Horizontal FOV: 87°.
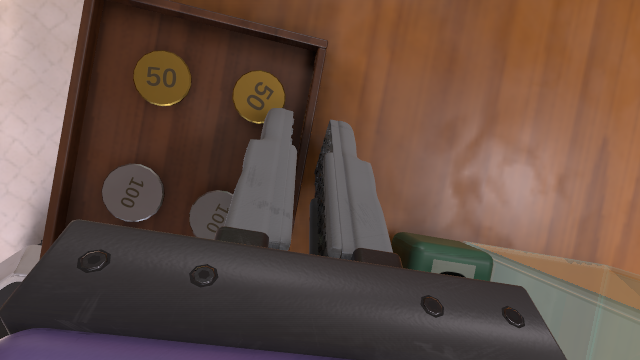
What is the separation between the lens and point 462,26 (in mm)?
173

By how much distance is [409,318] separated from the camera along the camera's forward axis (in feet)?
0.205

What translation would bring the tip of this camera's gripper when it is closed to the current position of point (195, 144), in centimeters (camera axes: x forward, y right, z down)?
(0.0, -4.9, 0.1)

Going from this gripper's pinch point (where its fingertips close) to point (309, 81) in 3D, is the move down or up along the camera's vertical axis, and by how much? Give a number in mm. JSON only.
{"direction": "up", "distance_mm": 29}

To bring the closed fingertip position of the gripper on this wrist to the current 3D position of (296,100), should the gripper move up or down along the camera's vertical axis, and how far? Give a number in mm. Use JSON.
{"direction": "up", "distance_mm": 20}

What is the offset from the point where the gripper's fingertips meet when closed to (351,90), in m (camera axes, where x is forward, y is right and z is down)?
(0.014, 0.022, -0.027)

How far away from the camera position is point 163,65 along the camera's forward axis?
0.147 meters

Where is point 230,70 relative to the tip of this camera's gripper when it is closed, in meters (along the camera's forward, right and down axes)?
(0.001, -0.034, -0.033)

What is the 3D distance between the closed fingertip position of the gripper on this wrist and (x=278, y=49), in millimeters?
45

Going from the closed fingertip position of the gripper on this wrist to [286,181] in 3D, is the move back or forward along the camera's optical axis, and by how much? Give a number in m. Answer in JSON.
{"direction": "back", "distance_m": 0.049}

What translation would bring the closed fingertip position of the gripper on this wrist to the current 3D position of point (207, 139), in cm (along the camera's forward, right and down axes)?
(0.1, -4.4, -0.1)

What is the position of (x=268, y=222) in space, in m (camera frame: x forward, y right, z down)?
(0.086, -0.013, 0.011)

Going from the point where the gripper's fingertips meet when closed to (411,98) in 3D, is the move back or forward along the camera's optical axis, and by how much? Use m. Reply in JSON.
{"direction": "forward", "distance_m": 0.019}

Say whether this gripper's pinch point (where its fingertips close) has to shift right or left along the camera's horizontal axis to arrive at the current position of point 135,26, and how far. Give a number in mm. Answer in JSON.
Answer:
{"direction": "left", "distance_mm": 73}

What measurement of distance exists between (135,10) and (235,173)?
8.1cm

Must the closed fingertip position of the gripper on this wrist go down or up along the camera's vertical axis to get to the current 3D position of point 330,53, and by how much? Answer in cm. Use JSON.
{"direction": "up", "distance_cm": 4.4}

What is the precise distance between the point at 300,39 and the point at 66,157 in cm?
10.9

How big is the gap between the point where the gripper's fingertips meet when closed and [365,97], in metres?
0.041

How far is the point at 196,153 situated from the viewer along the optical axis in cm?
15.3
